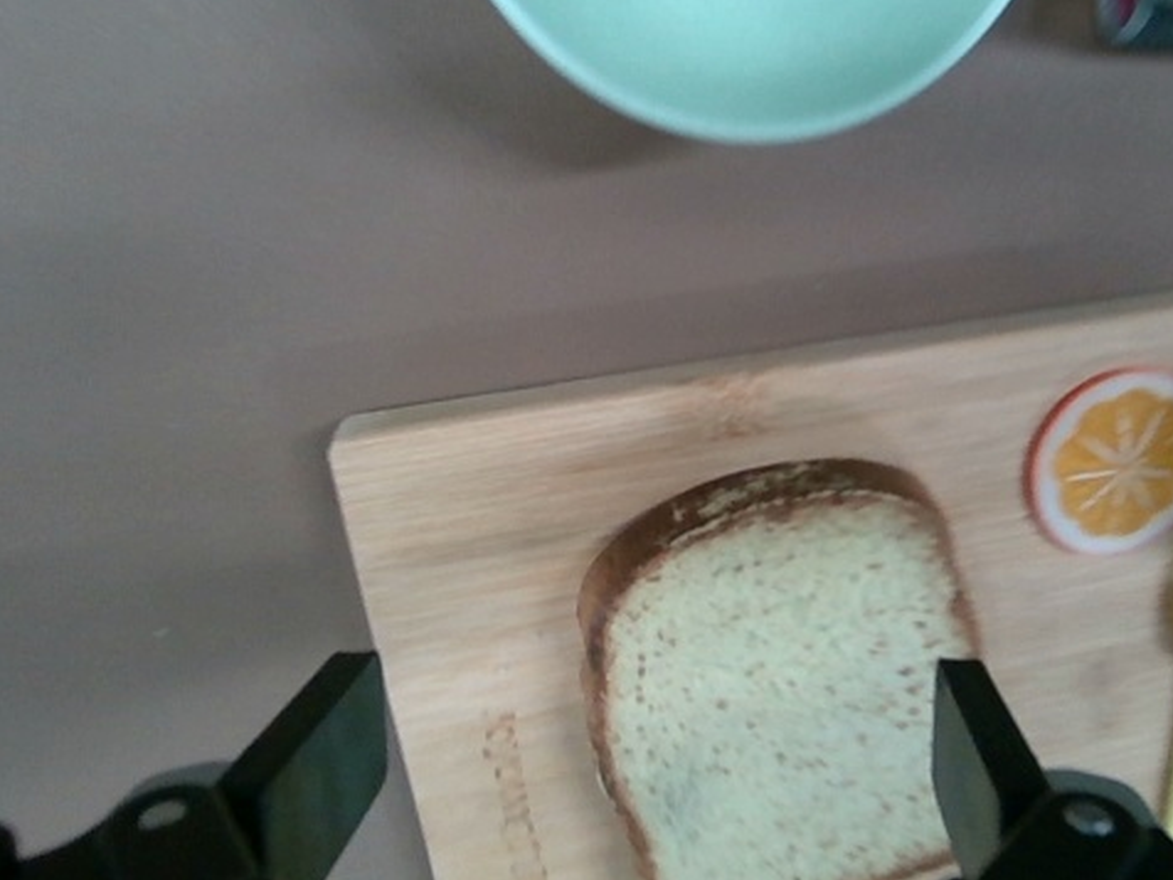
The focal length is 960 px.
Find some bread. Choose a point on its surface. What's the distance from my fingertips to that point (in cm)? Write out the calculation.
Where the fingertips would meet: pixel (667, 684), depth ≈ 16.4 cm
Bread: pixel (779, 679), depth ≈ 26.1 cm
Forward = object depth − fingertip depth = 26.1 − 16.4 = 9.7 cm
Right of the fingertips ≈ 2.4 cm
Down from the fingertips ≈ 3.4 cm
Distance = √(forward² + right² + down²) = √(9.7² + 2.4² + 3.4²) = 10.6 cm
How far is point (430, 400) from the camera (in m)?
0.243
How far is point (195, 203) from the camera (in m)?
0.217
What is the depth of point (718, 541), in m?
0.242
